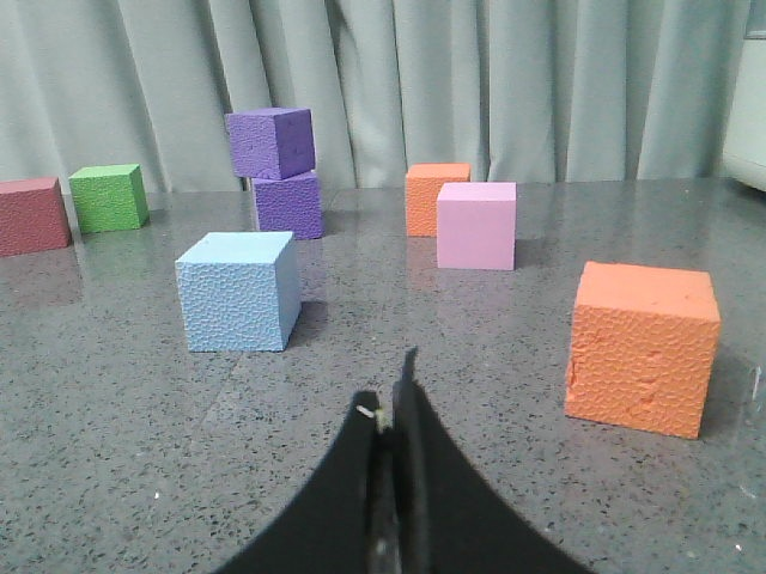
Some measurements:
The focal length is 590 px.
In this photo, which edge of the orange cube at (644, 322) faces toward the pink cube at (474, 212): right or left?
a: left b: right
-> a
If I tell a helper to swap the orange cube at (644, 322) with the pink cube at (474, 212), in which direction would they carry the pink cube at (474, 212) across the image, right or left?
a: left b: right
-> b
